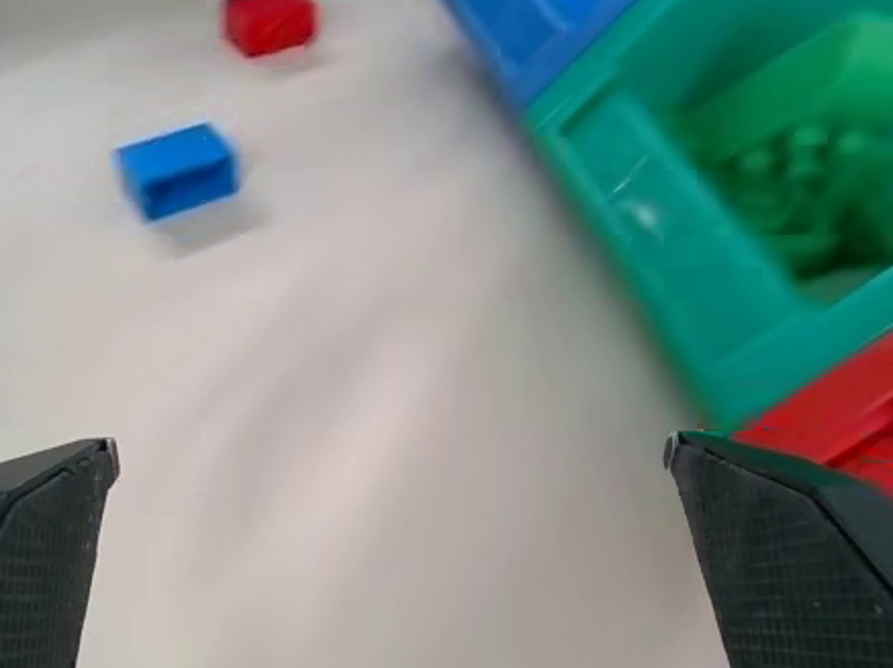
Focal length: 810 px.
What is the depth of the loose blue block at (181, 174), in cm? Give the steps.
True size ≈ 2.4 cm
Opposite edges: (168, 133), (193, 208)
Size in pixels = sqrt((193 - 168)^2 + (208 - 133)^2) = 79 px
Distance = focal length * true size / size in pixels = 810 * 2.4 / 79 = 24.6 cm
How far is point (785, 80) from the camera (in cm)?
21.6
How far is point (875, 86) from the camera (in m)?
0.20
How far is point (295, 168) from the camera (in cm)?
28.1
